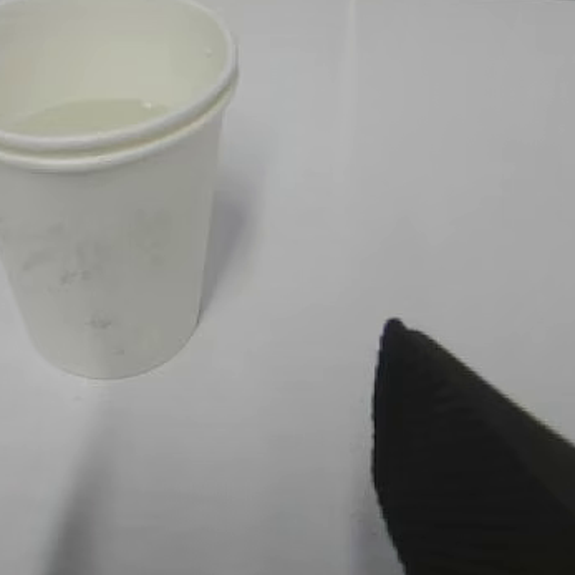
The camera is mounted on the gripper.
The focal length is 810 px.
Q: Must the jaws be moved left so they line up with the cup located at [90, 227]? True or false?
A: true
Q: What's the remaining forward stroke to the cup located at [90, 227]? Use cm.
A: 6.5
